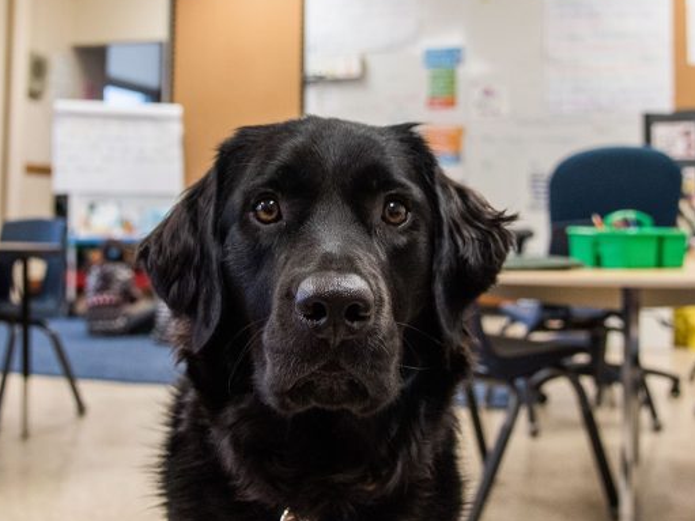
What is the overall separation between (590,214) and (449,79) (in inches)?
124

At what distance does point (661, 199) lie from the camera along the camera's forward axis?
122 inches

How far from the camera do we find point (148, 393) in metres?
3.64

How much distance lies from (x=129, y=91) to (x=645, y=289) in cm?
737

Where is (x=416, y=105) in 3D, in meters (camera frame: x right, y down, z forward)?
(0.54, -1.22, 6.15)

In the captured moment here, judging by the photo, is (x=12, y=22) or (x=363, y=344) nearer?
(x=363, y=344)

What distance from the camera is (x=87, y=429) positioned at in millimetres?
2921

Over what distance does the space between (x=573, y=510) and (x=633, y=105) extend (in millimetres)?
4314

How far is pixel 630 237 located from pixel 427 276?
1012 mm

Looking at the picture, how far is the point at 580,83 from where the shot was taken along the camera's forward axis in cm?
587

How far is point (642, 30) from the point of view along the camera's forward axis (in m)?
5.79

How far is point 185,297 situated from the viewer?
43.0 inches

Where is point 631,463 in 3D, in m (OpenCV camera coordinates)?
(0.67, 0.48, 1.87)

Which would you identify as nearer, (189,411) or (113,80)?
(189,411)

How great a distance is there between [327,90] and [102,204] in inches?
81.3

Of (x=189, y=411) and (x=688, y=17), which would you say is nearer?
(x=189, y=411)

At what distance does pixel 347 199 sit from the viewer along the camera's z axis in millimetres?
1022

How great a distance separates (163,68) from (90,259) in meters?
1.81

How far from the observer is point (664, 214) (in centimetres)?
310

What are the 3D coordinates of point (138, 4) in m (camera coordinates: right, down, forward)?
(-1.90, -2.31, 6.95)

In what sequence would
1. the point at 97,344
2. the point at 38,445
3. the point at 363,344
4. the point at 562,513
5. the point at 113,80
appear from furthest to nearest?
1. the point at 113,80
2. the point at 97,344
3. the point at 38,445
4. the point at 562,513
5. the point at 363,344

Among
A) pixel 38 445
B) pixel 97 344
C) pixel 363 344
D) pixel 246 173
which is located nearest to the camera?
pixel 363 344

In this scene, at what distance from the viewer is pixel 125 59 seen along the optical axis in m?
8.12
